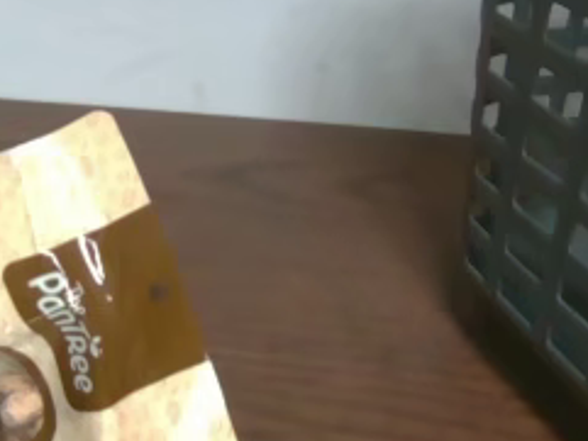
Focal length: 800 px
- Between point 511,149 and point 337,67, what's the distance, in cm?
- I get 28.6 cm.
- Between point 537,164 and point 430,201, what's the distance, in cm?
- I get 20.2 cm.
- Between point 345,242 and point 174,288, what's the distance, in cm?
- I get 17.5 cm.
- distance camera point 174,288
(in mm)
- Its depth is about 304 mm.
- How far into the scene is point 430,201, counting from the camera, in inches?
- I'd say 20.3 in.
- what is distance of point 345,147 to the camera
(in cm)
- Somewhere near 57.7 cm.
